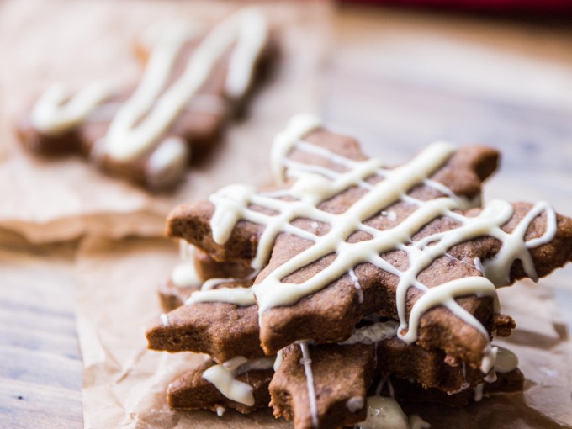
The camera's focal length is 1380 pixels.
What would the brown cookie located at (378,245) measure tip to tip?
(A) 11 cm
(B) 16 cm
(C) 8 cm
(D) 23 cm
(C) 8 cm
